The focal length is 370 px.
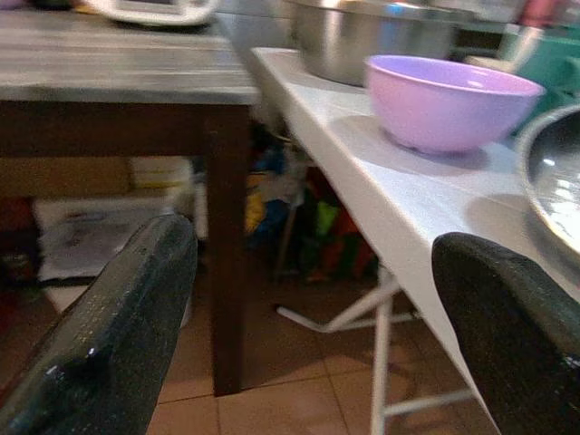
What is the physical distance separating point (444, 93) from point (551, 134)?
80mm

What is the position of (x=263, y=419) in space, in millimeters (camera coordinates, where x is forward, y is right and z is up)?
(827, -66, -458)

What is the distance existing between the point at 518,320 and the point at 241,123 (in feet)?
1.433

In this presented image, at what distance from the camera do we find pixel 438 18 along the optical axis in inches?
18.27

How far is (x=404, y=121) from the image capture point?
12.23 inches

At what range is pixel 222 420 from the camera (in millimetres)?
818

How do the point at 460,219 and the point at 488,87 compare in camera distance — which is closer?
the point at 460,219

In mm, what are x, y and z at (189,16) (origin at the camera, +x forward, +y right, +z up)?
(700, -195, 377)

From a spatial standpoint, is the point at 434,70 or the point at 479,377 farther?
the point at 434,70

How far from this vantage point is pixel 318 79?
1.768ft

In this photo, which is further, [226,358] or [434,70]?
[226,358]

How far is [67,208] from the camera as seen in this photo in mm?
952

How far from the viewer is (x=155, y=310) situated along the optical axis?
2.79 inches

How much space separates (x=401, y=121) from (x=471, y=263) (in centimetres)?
25.1

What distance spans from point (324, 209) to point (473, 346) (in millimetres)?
904

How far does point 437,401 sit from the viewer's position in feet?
2.531

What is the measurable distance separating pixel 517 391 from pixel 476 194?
22.9 cm

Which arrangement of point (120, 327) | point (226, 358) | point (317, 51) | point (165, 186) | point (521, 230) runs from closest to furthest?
1. point (120, 327)
2. point (521, 230)
3. point (317, 51)
4. point (226, 358)
5. point (165, 186)

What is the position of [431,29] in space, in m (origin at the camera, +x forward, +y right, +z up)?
(0.474, 0.179, 0.239)

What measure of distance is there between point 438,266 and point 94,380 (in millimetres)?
82

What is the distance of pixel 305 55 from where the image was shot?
22.29 inches

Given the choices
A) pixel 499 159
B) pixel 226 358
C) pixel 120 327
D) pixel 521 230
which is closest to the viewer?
pixel 120 327

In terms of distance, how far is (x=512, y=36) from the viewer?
1.245ft
